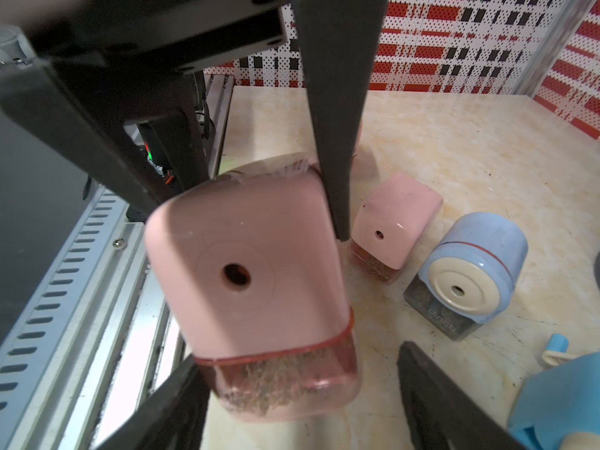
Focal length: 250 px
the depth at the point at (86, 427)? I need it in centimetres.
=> 17.5cm
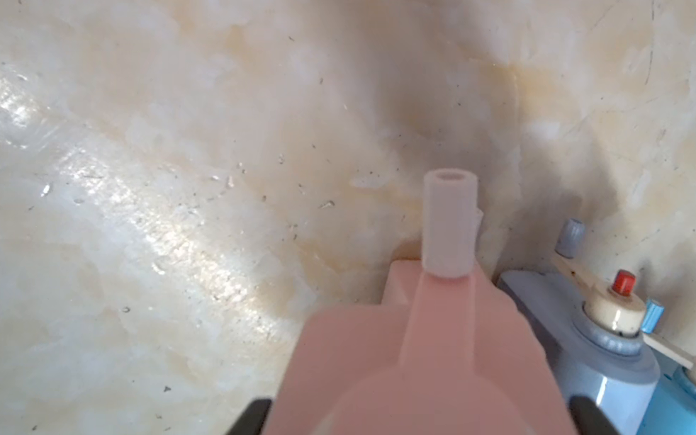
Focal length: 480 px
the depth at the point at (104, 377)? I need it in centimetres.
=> 25.1cm
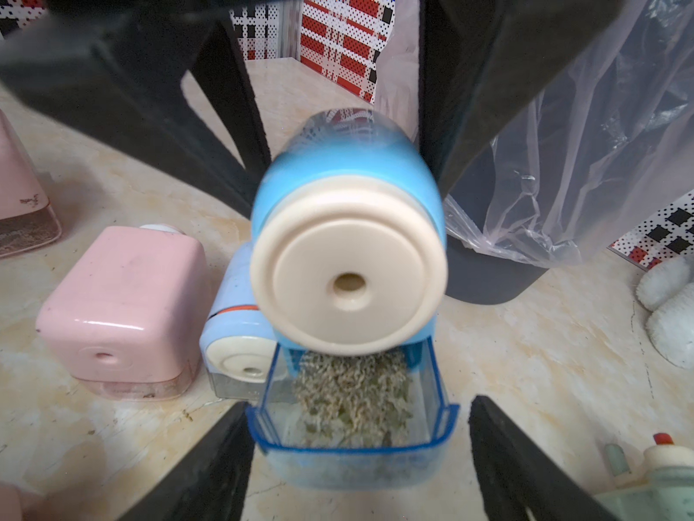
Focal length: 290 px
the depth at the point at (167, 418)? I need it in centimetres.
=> 18.7cm
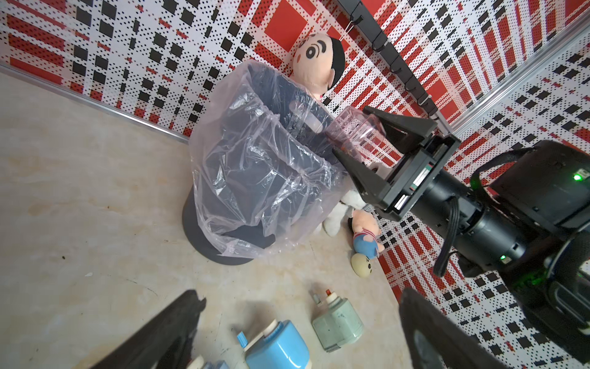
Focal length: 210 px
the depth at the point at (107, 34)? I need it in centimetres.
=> 39.7cm
